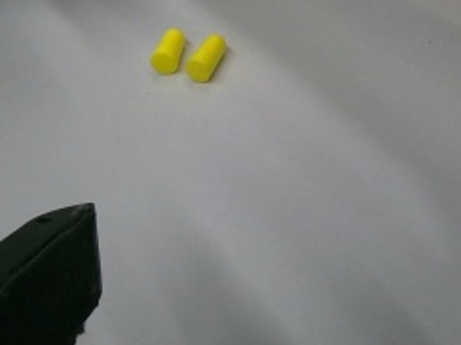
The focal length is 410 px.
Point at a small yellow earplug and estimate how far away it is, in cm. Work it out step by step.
Location: (205, 57)
Endpoints: (192, 79), (221, 36)
Size in pixels = sqrt((221 - 192)^2 + (79 - 36)^2) = 52 px
Physical size: about 2.5 cm
Distance = focal length * physical size / size in pixels = 410 * 2.5 / 52 = 19.7 cm
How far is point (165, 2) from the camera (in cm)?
23.4
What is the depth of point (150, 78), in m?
0.199
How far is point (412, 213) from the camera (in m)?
0.141
